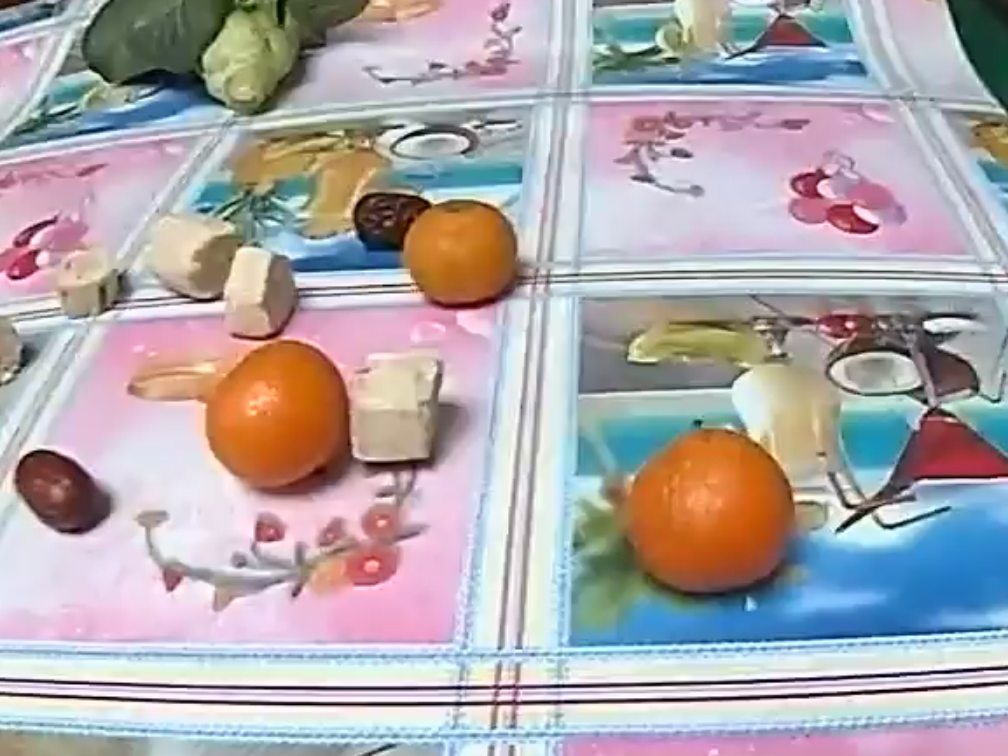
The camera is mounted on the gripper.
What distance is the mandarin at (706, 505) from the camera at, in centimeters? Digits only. 20.1
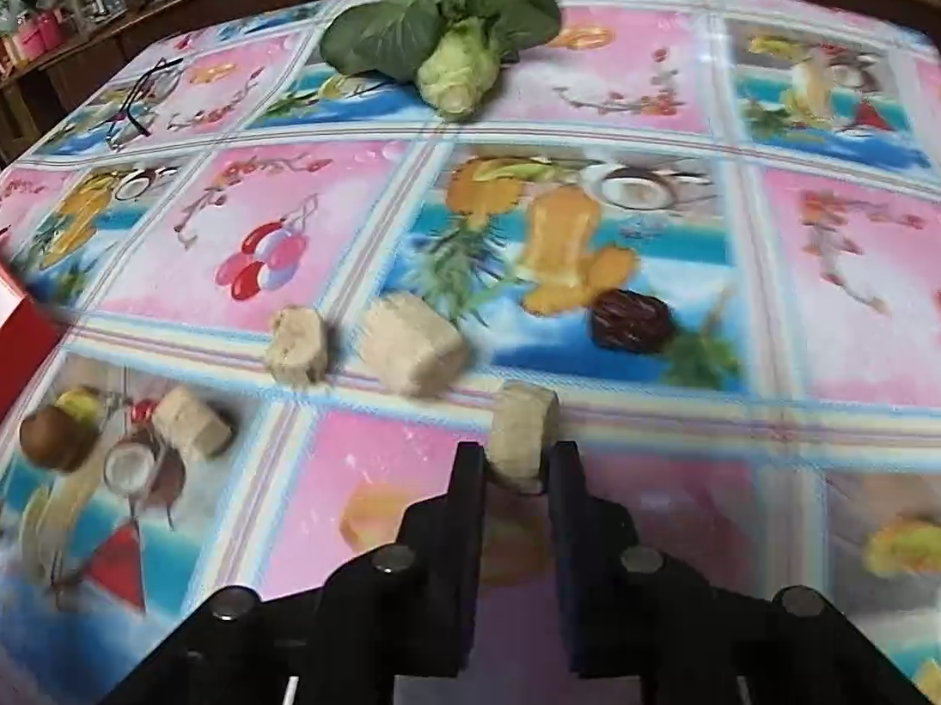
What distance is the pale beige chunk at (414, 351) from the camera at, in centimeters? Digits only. 13.1
